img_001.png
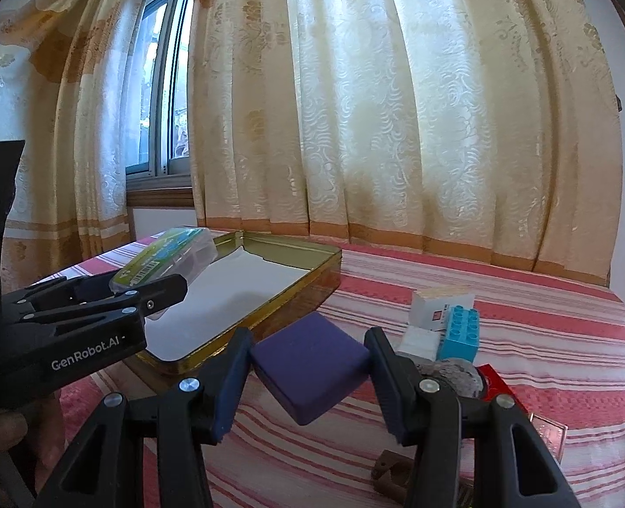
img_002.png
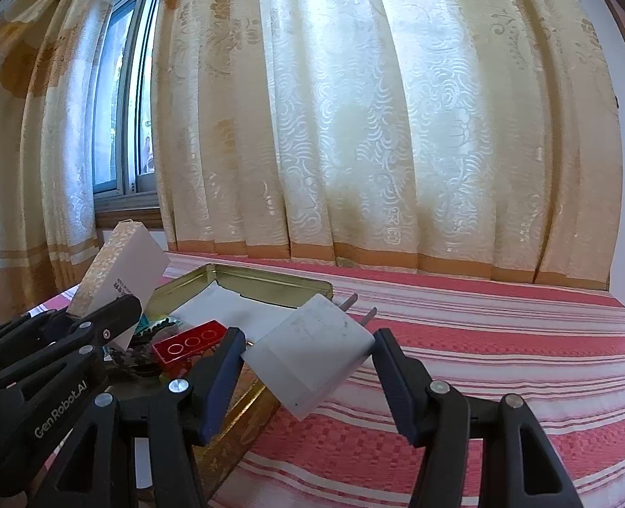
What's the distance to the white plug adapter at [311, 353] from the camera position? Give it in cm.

10.2 cm

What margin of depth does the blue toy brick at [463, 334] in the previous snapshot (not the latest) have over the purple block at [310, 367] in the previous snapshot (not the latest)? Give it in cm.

10.1 cm

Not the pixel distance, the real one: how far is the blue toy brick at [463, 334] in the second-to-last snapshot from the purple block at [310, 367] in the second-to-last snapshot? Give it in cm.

16.7 cm

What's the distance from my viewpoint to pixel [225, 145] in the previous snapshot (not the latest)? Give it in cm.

58.4 cm

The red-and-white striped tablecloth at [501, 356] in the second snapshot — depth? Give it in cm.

23.4 cm

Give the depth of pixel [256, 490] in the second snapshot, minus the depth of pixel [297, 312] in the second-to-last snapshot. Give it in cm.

-15.1 cm

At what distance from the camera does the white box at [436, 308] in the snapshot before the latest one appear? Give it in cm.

25.8 cm

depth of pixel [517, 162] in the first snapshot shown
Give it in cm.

38.7 cm

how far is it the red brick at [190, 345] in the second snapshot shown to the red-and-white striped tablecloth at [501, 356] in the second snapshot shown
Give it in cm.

31.6 cm

